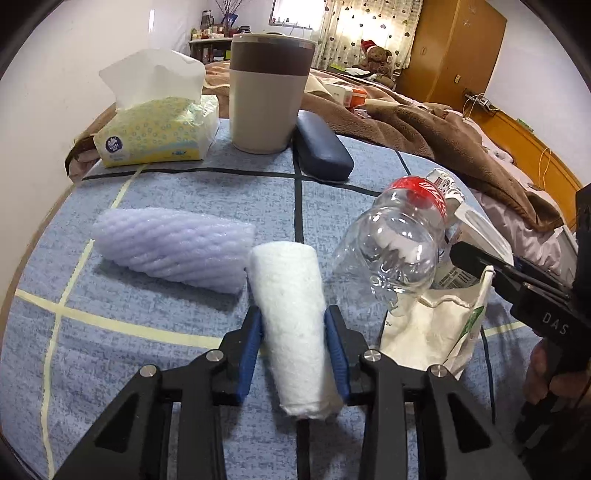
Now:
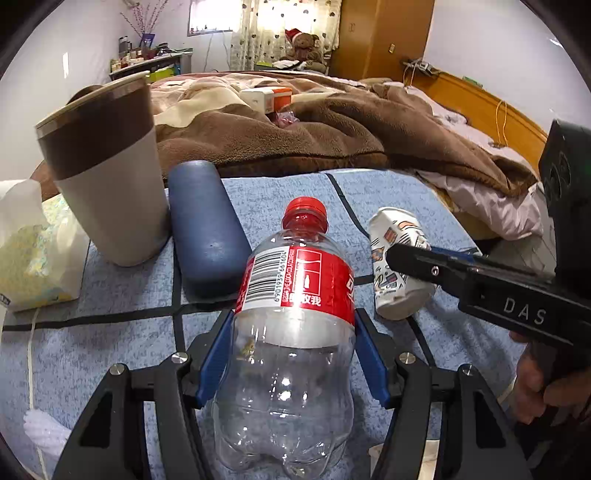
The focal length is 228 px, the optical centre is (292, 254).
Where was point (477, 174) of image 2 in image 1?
[509, 199]
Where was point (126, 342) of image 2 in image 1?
[252, 185]
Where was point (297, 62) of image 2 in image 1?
[368, 72]
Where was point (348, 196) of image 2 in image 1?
[407, 165]
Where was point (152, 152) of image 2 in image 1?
[305, 87]
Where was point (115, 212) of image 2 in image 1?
[273, 108]
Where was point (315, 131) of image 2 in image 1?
[383, 128]
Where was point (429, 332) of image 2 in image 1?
hidden
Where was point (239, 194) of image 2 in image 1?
hidden
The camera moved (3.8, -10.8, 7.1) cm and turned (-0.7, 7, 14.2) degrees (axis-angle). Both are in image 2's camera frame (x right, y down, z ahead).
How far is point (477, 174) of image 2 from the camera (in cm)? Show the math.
Match in image 1: (509, 199)
Lens distortion: too large to triangulate
Depth ~ 45.2 cm
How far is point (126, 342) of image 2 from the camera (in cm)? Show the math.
Match in image 1: (252, 185)
Lens distortion: too large to triangulate
Depth ~ 11.3 cm
